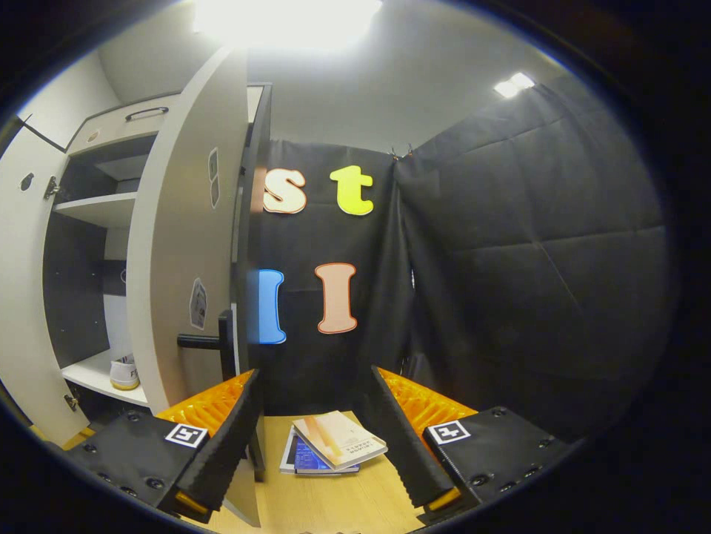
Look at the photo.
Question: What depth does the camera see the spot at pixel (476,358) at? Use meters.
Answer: 0.627 m

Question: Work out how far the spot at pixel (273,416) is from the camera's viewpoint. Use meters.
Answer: 0.700 m

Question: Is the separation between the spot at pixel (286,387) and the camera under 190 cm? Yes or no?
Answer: yes

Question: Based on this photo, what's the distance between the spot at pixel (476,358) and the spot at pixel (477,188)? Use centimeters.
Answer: 59.2 cm

